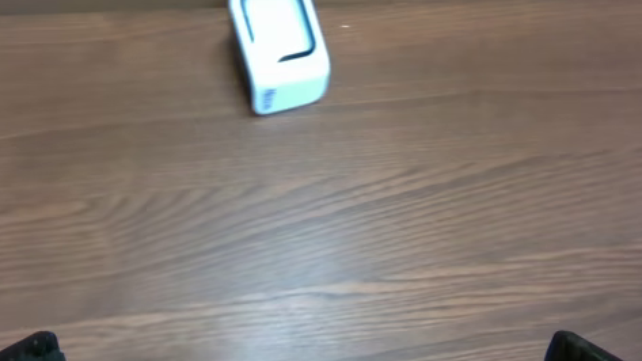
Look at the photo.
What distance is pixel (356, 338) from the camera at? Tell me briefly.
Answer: Looking through the camera, pixel (356, 338) is about 43 cm away.
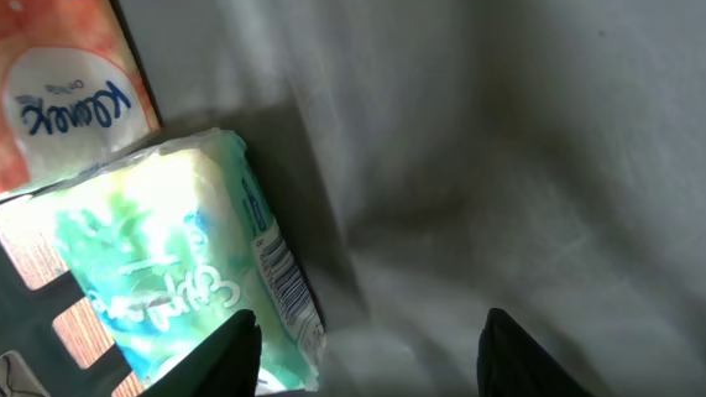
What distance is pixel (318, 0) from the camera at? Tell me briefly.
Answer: Looking through the camera, pixel (318, 0) is about 9 cm away.
